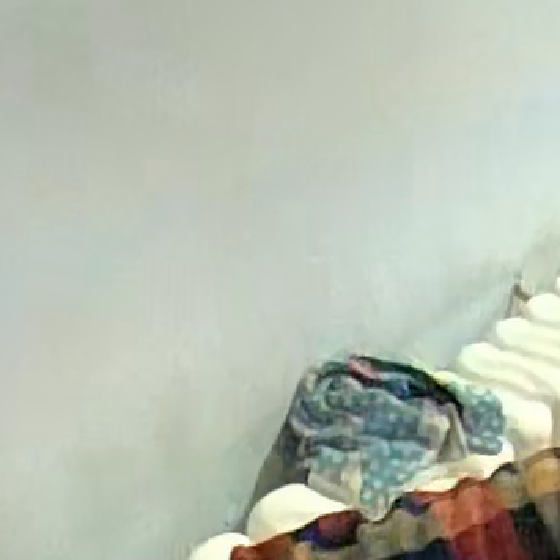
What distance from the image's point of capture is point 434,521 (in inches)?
14.11

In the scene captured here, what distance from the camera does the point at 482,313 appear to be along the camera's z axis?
3.105 ft

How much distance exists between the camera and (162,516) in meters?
0.630

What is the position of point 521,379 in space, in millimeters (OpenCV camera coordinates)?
(170, 70, 794)

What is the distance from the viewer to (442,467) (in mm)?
665

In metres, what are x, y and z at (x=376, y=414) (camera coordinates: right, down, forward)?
(0.057, 0.080, 0.677)

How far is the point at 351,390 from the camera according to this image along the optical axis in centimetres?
68.8

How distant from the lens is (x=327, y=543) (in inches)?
14.46

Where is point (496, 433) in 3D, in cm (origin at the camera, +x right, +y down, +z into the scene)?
(13.2, 9.4, 69.0)

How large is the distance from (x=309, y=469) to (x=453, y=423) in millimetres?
93

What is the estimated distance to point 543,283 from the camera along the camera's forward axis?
0.976 meters

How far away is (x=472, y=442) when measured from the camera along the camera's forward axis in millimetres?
683

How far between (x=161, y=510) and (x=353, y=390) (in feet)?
0.452

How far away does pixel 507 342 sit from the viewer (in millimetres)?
842
